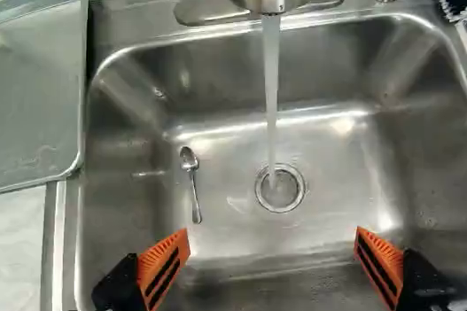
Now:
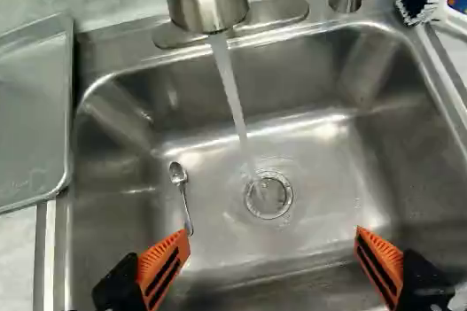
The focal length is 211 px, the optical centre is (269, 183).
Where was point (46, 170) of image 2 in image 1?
[57, 148]
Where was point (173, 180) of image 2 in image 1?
[183, 165]
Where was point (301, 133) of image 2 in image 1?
[318, 126]
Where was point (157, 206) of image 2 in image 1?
[166, 191]
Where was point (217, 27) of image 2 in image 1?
[280, 7]
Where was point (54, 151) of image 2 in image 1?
[65, 128]
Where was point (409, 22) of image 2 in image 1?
[451, 19]
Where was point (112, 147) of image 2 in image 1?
[124, 127]
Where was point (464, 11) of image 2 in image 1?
out of view
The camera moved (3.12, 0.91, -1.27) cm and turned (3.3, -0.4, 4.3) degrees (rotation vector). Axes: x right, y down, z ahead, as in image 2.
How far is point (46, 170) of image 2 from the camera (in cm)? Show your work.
Match in image 1: (57, 148)
Lens distortion: too large to triangulate
Depth ≈ 28.7 cm
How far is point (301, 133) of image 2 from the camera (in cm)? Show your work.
Match in image 1: (318, 126)
Lens distortion: small
With the camera's turn undone = (318, 126) rotated by (-3.3, 0.4, -4.3) degrees = (315, 135)
Parallax in x = 315 − 301 = 14 px
Pixels from centre = 315 − 269 = 46 px
Depth = (focal length × move right − pixels from centre × move ahead) ÷ parallax = (211 × 3.12 − 46 × (-1.27)) ÷ 14 = (658.32 − (-58.42)) ÷ 14 = 716.74 ÷ 14 = 51.2 cm
